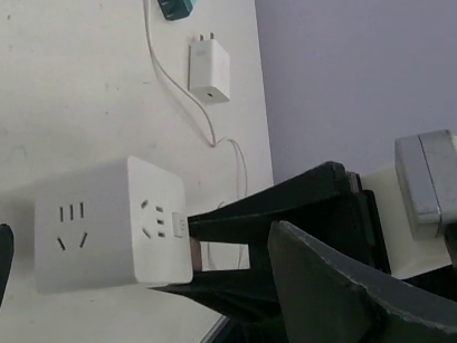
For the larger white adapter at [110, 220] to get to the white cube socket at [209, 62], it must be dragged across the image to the right.
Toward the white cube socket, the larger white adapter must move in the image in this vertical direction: up.
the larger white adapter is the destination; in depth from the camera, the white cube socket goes closer
